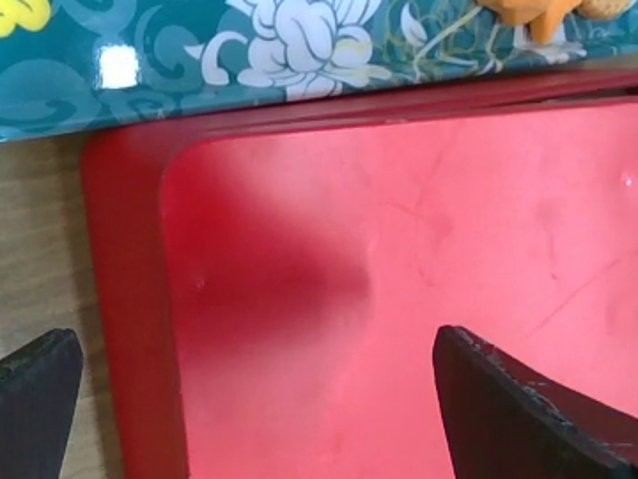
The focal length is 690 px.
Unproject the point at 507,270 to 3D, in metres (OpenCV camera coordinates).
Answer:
(0.053, 0.009, 0.201)

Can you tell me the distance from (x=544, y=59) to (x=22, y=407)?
258 millimetres

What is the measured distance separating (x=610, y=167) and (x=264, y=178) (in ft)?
0.35

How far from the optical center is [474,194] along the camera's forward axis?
19.1 centimetres

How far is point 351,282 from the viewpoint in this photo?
0.18 m

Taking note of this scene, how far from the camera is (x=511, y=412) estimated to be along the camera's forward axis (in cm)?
10.7

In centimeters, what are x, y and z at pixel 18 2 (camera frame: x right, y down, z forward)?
(-8.0, -6.3, 18.1)

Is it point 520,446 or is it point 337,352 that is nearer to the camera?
point 520,446

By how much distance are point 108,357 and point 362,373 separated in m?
0.08

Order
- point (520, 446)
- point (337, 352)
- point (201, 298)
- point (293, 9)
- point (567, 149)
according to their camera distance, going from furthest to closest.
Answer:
point (293, 9) → point (567, 149) → point (337, 352) → point (201, 298) → point (520, 446)

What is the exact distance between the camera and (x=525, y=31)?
30.6 cm

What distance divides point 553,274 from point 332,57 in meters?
0.10

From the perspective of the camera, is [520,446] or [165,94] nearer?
[520,446]

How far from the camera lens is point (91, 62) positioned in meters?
0.20

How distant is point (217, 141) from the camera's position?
15.5 cm

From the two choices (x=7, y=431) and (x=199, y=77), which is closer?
(x=7, y=431)

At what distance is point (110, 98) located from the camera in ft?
0.65

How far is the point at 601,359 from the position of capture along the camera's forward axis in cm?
22.0

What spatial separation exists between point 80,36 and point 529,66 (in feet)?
0.61

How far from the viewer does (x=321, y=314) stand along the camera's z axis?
17.5 cm

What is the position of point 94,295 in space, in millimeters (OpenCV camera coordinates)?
(-70, 17, 210)

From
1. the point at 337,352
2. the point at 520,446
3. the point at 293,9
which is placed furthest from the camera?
the point at 293,9

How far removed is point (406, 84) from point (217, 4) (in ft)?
0.25
